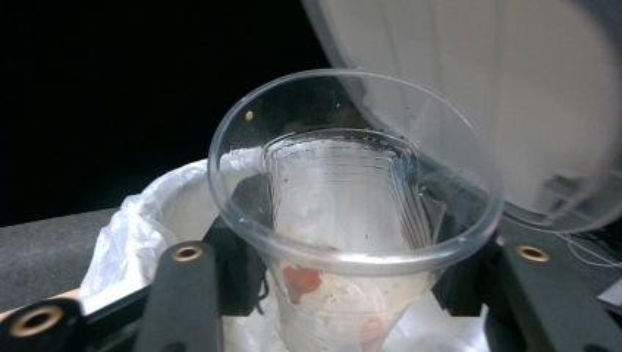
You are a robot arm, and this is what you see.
the spot at pixel <211, 276> range from camera (inches) = 2.4
the spot at pixel <336, 27> behind the spot at pixel <451, 307> (depth) (inches) = 6.2
depth reading for the spot at pixel <82, 188> (inches) = 40.8
less depth (the spot at pixel <587, 140> vs the spot at pixel <474, 90>) = spot at pixel <587, 140>
